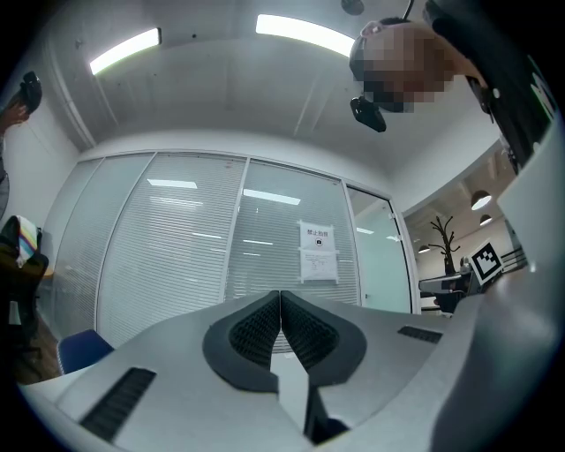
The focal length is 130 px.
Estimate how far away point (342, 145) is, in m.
1.840
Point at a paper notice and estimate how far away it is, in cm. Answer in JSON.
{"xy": [318, 255], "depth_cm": 100.6}
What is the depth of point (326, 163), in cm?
151.4
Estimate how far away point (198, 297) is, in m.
0.702
